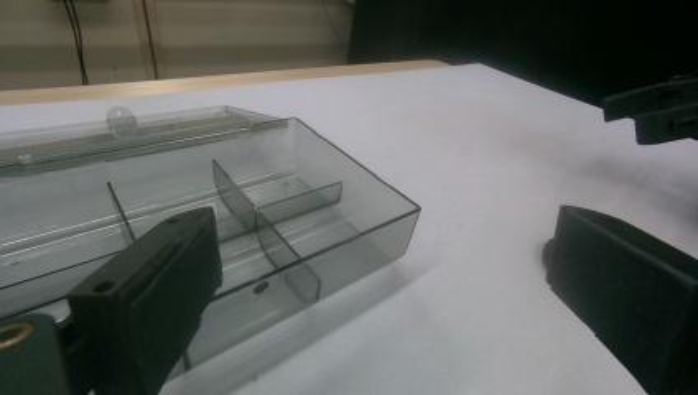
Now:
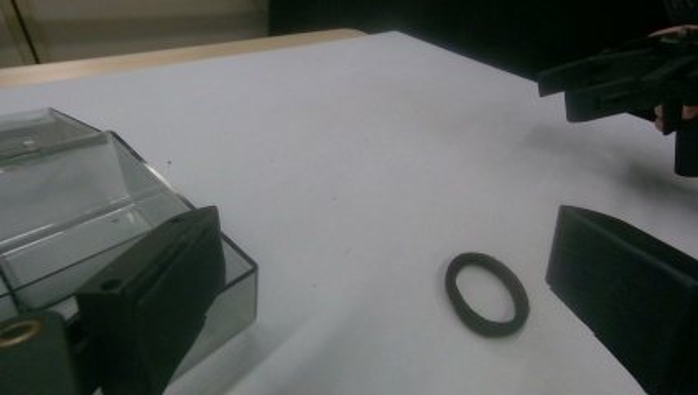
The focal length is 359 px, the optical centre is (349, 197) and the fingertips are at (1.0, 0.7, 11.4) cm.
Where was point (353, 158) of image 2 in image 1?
[453, 161]
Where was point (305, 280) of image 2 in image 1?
[429, 240]
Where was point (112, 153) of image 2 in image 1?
[292, 134]
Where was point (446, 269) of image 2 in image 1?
[542, 248]
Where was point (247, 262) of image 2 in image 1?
[412, 204]
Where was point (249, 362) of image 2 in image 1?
[395, 286]
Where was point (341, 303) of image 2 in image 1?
[460, 258]
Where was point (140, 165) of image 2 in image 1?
[321, 141]
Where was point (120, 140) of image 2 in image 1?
[304, 124]
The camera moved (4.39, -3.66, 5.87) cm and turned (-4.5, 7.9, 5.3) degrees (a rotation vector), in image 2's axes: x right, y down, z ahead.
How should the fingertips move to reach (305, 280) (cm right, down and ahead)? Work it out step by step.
In image 1: (429, 240)
Lens distortion: small
Without the rotation = (429, 240) rotated by (4.5, -7.9, -5.3) degrees = (380, 206)
Shift in x = 380 - 305 = 75 px
Pixels from centre = 380 - 349 = 31 px
Depth = (focal length · move right - pixels from centre · move ahead) / shift = (359 · 4.39 - 31 · 5.87) / 75 = (1576.01 - 181.97) / 75 = 1394.04 / 75 = 18.6 cm
Right of the camera = (x - centre x) · depth / focal length = (305 - 349) · 18.6 / 359 = -2.3 cm
Down from the camera = (y - centre y) · depth / focal length = (280 - 197) · 18.6 / 359 = 4.3 cm
From the fingertips = (right, down, depth) - fingertips = (-2.3, 4.3, 18.6) - (1.0, 0.7, 11.4) = (-3.3, 3.6, 7.2) cm
Between the fingers? no
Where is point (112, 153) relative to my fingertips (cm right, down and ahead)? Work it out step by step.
In image 1: (292, 134)
Lens distortion: small
Without the rotation = (292, 134) rotated by (4.5, -7.9, -5.3) degrees = (231, 110)
Shift in x = 231 - 112 = 119 px
Pixels from centre = 231 - 349 = -118 px
Depth = (focal length · move right - pixels from centre · move ahead) / shift = (359 · 4.39 - (-118) · 5.87) / 119 = (1576.01 - (-692.66)) / 119 = 2268.67 / 119 = 19.1 cm
Right of the camera = (x - centre x) · depth / focal length = (112 - 349) · 19.1 / 359 = -12.6 cm
Down from the camera = (y - centre y) · depth / focal length = (153 - 197) · 19.1 / 359 = -2.3 cm
From the fingertips = (right, down, depth) - fingertips = (-12.6, -2.3, 19.1) - (1.0, 0.7, 11.4) = (-13.6, -3.0, 7.7) cm
Between the fingers? no
